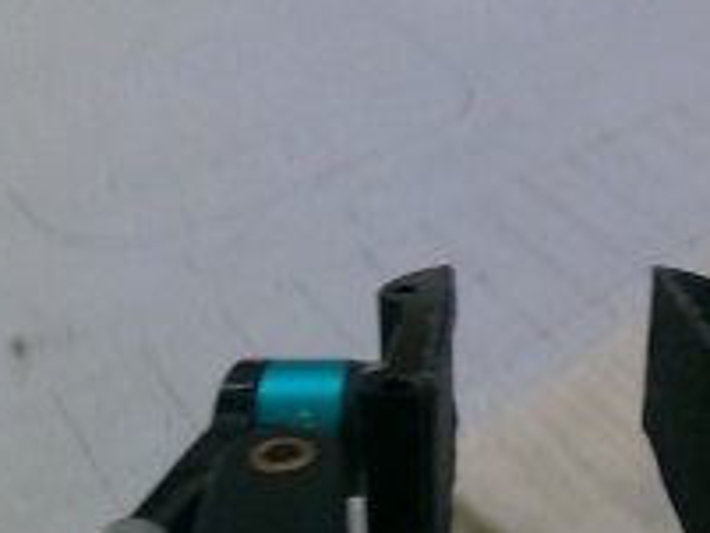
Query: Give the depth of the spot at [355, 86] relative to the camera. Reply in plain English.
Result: I'd estimate 262 millimeters.
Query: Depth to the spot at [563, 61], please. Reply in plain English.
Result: About 281 millimeters from the camera.
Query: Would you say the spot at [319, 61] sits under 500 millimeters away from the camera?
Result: yes
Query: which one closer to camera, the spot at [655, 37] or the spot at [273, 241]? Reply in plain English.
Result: The spot at [273, 241] is closer.
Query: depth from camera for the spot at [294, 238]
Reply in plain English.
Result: I'd say 207 millimeters.
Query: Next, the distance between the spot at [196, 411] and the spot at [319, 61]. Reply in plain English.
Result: Around 147 millimeters.
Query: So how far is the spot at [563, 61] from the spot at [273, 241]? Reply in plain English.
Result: ~142 millimeters
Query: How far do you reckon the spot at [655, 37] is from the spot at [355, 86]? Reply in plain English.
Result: 131 millimeters
